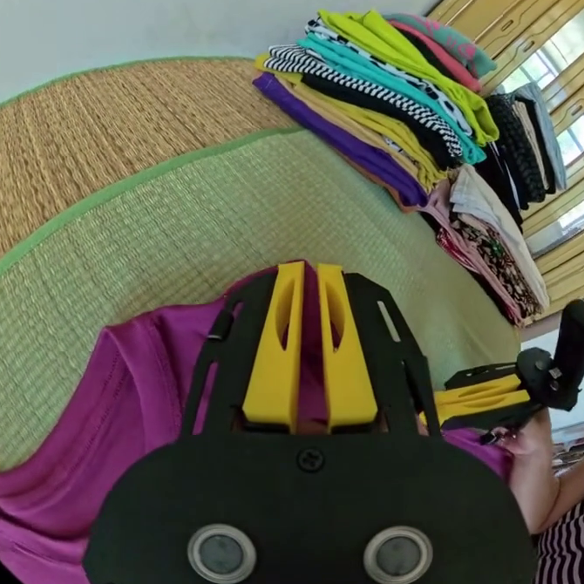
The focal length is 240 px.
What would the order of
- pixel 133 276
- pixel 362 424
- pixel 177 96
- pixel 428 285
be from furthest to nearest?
1. pixel 428 285
2. pixel 177 96
3. pixel 133 276
4. pixel 362 424

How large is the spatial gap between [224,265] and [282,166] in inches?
6.80

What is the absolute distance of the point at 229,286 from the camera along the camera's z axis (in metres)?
0.21

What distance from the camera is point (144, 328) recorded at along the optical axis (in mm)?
143

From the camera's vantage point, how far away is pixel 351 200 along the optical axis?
0.34 metres

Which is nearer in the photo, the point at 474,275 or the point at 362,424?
the point at 362,424

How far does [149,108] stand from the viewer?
232 millimetres

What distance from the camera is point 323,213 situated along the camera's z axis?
30.4cm

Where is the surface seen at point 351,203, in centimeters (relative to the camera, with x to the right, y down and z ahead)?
(8.8, -13.1, 34.1)

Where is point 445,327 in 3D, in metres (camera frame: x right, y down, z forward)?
(0.242, 0.059, 0.340)

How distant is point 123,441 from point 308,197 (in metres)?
0.31

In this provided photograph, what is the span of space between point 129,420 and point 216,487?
5.25 inches

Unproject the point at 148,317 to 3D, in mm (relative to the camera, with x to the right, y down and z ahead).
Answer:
(-95, 18, 147)

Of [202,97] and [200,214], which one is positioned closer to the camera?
[200,214]

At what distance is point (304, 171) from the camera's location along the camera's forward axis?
319mm

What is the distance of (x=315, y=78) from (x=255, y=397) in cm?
43.0

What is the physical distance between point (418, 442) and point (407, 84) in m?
0.42

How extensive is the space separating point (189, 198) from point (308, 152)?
8.42 inches

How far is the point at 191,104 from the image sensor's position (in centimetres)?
26.9

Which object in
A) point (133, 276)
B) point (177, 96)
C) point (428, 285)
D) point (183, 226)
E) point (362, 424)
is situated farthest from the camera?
point (428, 285)

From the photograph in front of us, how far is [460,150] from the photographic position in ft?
0.90

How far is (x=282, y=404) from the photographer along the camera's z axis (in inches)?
2.62

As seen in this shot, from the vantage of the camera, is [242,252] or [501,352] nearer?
[242,252]
